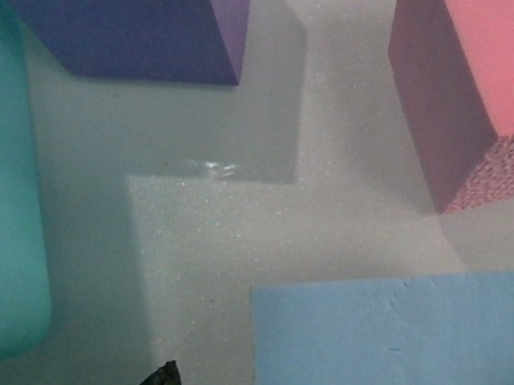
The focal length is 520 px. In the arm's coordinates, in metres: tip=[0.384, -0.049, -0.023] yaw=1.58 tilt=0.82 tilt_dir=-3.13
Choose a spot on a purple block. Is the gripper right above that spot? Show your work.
Purple block: at (121, 4)
Spot straight below the gripper: (374, 358)
Offset right in the image ≈ -0.067 m
Offset up in the image ≈ 0.094 m
Image right, in the arm's axes = (cos(yaw), sin(yaw)) = (cos(1.58), sin(1.58)) = (-0.009, 1.000)
Image up, in the arm's axes = (-sin(yaw), cos(yaw)) = (-1.000, -0.009)
Move = offset right × image right + offset up × image up = -0.067 × (-0.009, 1.000) + 0.094 × (-1.000, -0.009) = (-0.093, -0.068) m
Target = tip + move = (0.384, -0.049) + (-0.093, -0.068) = (0.291, -0.117) m
Length of the move = √((-0.093)² + (-0.068)²) = 0.115 m
Lined up (within 0.02 m)? 0.115 ≥ 0.02, so no
